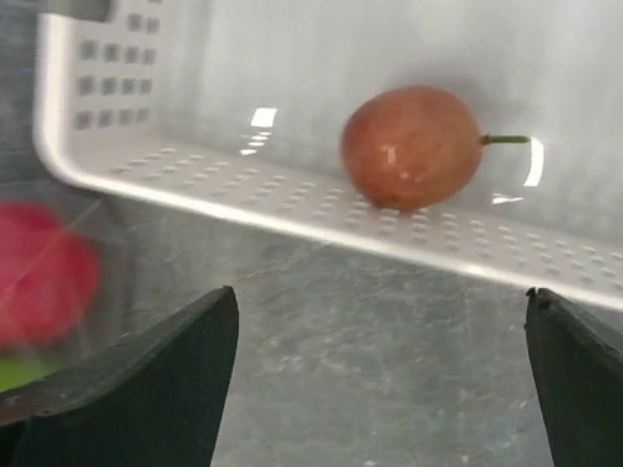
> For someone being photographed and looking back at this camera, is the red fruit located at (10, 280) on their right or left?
right
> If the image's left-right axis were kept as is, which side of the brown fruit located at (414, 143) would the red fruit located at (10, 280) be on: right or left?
left
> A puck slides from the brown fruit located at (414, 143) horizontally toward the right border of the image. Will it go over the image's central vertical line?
no
